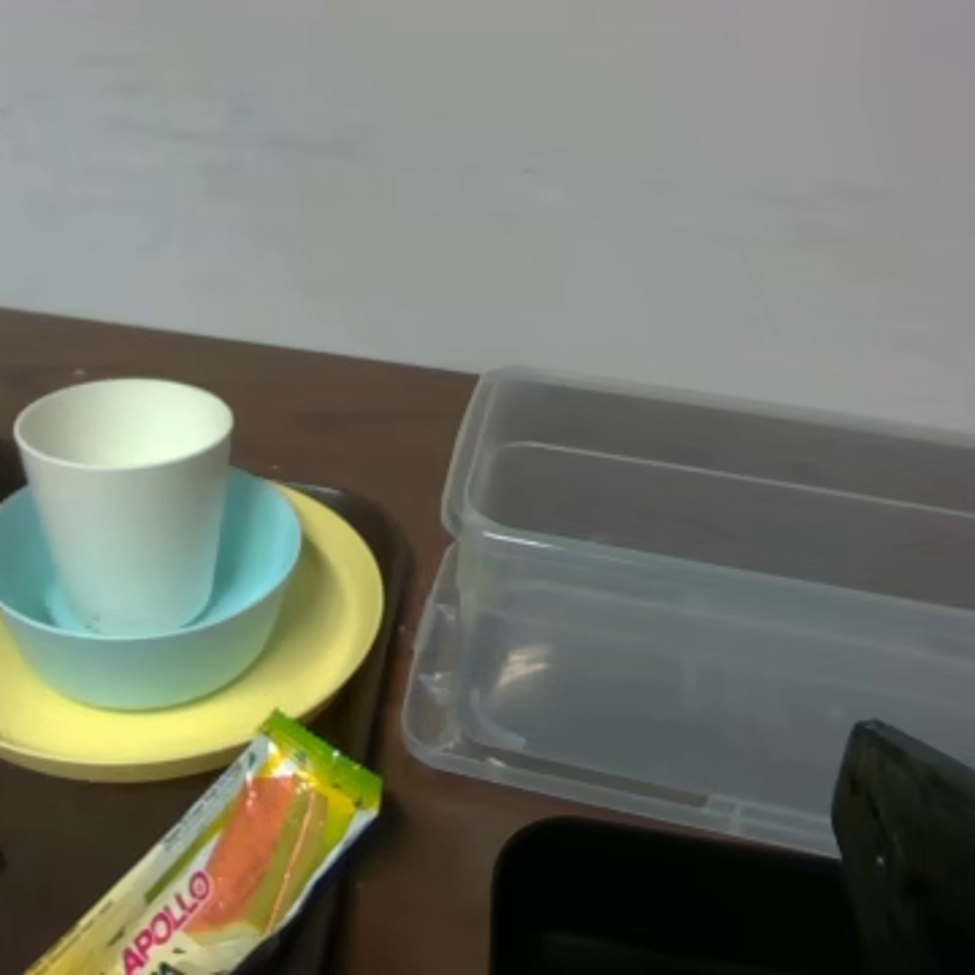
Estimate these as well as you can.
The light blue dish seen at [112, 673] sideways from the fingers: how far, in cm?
Left by 9.4 cm.
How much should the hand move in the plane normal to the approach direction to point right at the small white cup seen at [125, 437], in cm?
Left by 10.3 cm; down by 5.5 cm.
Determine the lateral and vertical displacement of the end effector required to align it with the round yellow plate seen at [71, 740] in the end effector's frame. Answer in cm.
Left by 10.9 cm; down by 13.4 cm.
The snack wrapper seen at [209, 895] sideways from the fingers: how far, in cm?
Left by 5.0 cm.
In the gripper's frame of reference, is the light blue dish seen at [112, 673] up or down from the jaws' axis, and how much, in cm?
Down by 11.2 cm.
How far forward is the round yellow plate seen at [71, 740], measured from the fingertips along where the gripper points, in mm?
165 mm.
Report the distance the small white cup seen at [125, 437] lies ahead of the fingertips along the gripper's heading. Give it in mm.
248 mm.
